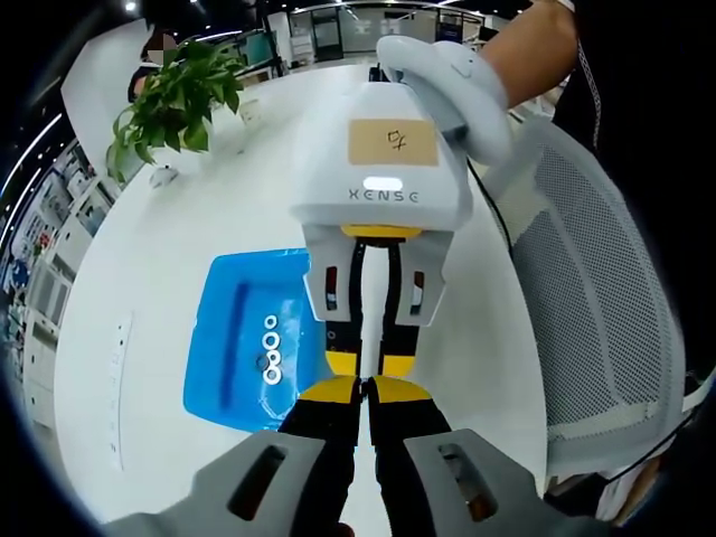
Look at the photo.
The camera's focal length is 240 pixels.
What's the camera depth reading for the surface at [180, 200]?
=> Maybe 39.4 cm.
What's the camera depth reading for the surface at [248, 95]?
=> Maybe 87.7 cm.
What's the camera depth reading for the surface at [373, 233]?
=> Maybe 7.8 cm.
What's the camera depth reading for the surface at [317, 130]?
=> Maybe 6.5 cm.
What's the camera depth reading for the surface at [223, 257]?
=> Maybe 22.3 cm.
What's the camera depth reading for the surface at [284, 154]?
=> Maybe 42.7 cm.
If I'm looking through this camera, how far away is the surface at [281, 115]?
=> 57.8 cm or so.
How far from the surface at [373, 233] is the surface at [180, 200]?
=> The distance is about 53.5 cm.
